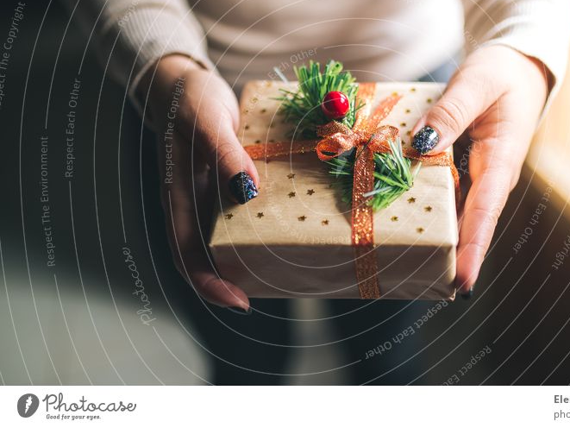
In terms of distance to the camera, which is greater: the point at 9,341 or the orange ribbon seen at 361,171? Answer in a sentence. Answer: The point at 9,341 is more distant.
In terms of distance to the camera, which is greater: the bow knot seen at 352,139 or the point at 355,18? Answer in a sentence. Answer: The point at 355,18 is more distant.
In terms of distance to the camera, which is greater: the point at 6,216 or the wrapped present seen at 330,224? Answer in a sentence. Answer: The point at 6,216 is more distant.
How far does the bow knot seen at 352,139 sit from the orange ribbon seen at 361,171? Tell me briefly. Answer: About 2.4 cm, straight-line.
